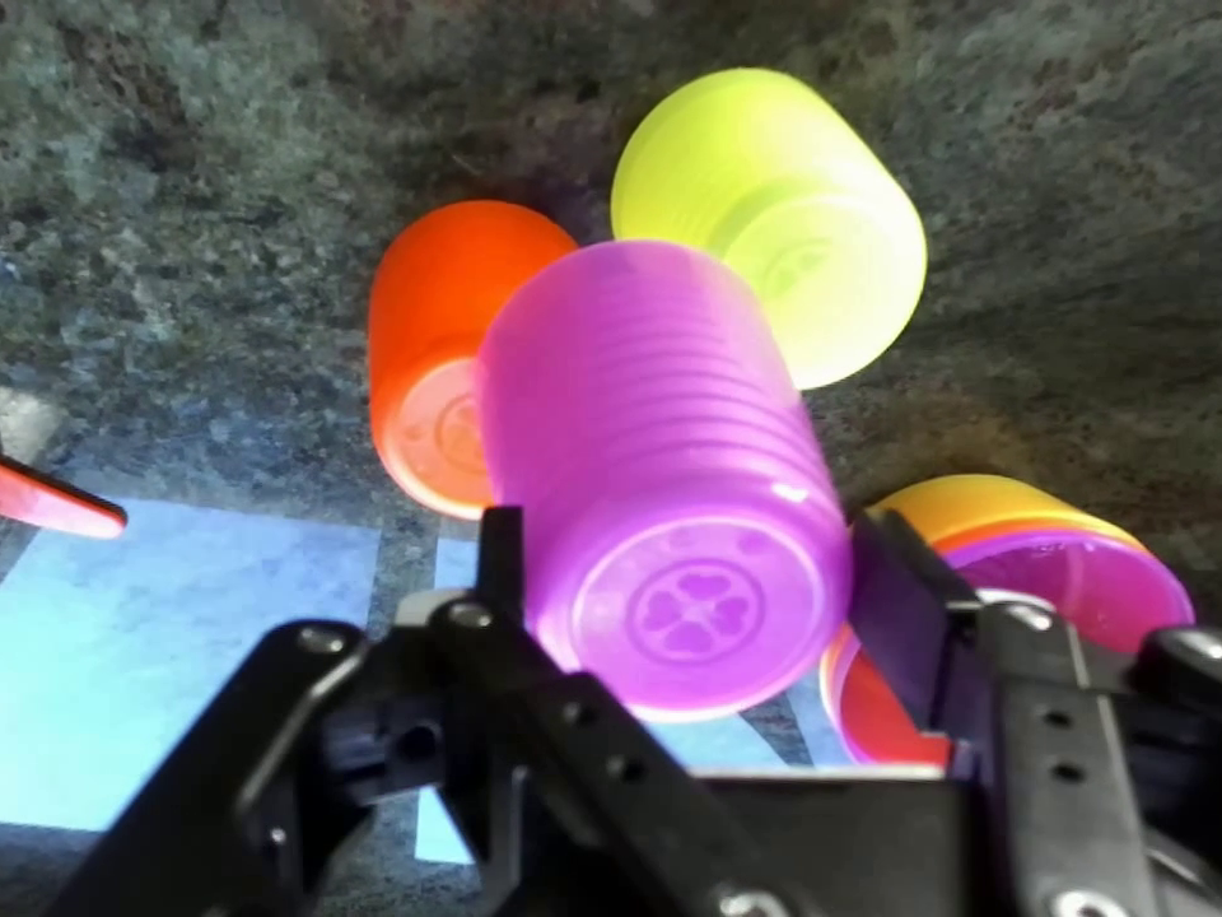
**Question:** Is the purple cup at 644,424 too big across to fit between gripper fingers set to 3 cm? Yes or no?
**Answer:** yes

**Question:** Which direction in the image, down or up, should the purple cup at 644,424 be moved toward the yellow cup at 752,180?
**Answer:** up

**Question:** Is the orange cup at 463,256 on the right-hand or left-hand side of the yellow cup at 752,180 in this picture?
**Answer:** left

**Question:** Which is true of the purple cup at 644,424 compared with the orange cup at 463,256: it is farther from the camera, or it is closer to the camera?
**Answer:** closer

**Question:** To be placed on the orange cup at 463,256, does the purple cup at 644,424 have to go down or up in the frame?
**Answer:** up

